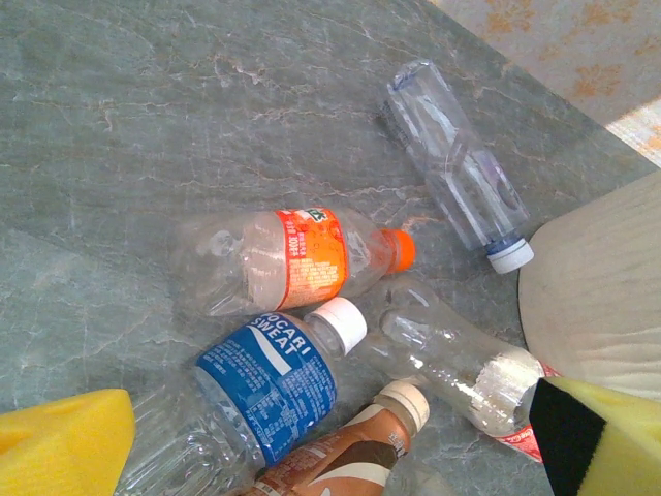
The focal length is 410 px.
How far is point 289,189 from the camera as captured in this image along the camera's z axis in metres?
0.29

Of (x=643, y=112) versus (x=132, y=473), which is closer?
(x=132, y=473)

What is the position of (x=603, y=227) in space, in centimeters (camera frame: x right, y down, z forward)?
(21.8, -1.7, 31.5)

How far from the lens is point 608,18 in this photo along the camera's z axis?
416 millimetres

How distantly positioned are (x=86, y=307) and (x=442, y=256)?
0.26m

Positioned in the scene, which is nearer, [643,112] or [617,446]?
[617,446]

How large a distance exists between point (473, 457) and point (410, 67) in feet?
0.97

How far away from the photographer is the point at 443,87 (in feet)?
1.04

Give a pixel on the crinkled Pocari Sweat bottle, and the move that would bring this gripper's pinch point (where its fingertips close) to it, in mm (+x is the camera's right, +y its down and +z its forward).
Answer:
(271,382), offset (-25, 25, 87)

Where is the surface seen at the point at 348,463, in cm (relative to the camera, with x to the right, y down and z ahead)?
(1.2, 10.8, 20.3)

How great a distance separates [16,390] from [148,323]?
0.211 feet

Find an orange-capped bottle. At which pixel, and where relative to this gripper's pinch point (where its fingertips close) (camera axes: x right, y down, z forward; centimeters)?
(300, 258), offset (-1.5, -2.9, 12.2)

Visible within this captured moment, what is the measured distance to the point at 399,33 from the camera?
399 mm

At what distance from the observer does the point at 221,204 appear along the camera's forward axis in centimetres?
26.5

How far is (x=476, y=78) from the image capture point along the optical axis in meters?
0.43

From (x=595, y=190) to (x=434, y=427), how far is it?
364 millimetres

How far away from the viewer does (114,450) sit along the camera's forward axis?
8.8cm

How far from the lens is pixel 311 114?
320 mm

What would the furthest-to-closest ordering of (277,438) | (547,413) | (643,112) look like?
(643,112) > (277,438) > (547,413)
